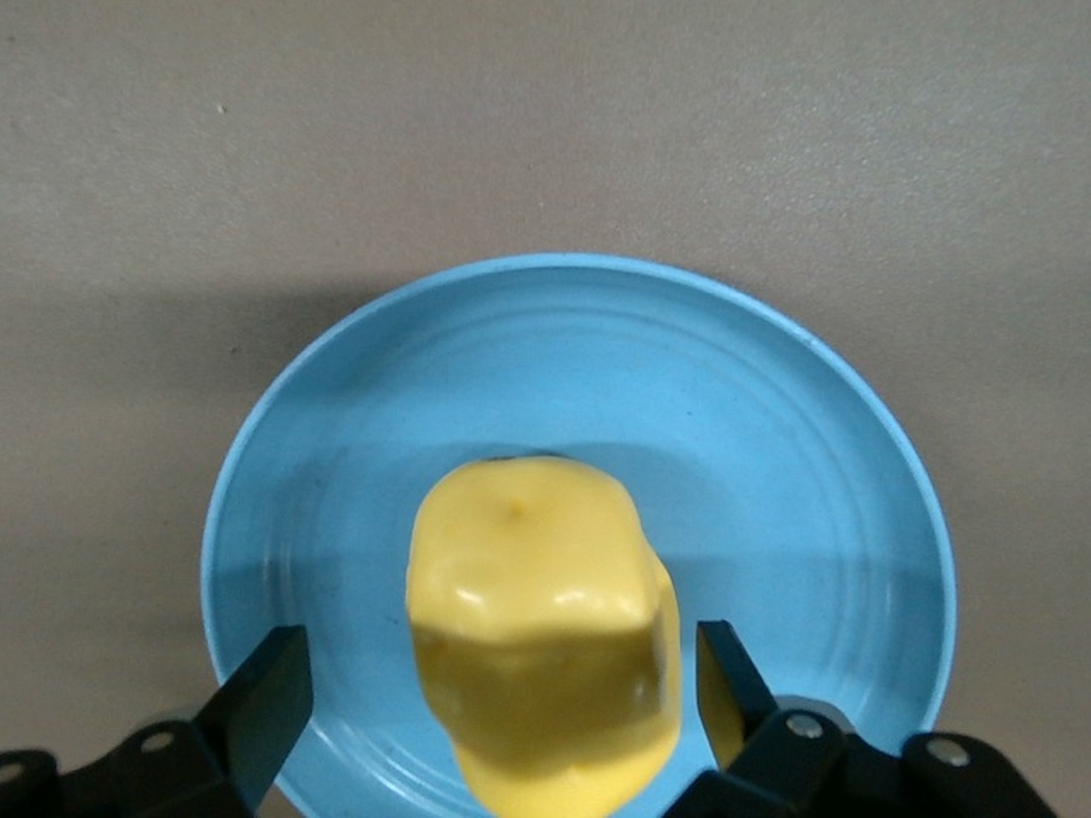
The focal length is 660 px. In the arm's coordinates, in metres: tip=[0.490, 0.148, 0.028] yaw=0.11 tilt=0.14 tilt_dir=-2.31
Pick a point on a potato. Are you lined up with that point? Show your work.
Potato: at (541, 636)
Where the gripper would land: (506, 651)
Offset right in the picture ≈ 0.012 m
Offset up in the picture ≈ 0.017 m
Picture right, in the arm's axes = (cos(yaw), sin(yaw)) = (cos(0.11), sin(0.11)) = (0.994, 0.110)
Picture up, in the arm's axes = (-sin(yaw), cos(yaw)) = (-0.110, 0.994)
Move = offset right × picture right + offset up × picture up = 0.012 × (0.994, 0.110) + 0.017 × (-0.110, 0.994) = (0.010, 0.018) m
New position = tip + move = (0.490, 0.148) + (0.010, 0.018) = (0.500, 0.166) m
Length of the move = √(0.010² + 0.018²) = 0.021 m
Lined up (within 0.02 m)? 0.021 ≥ 0.02, so no
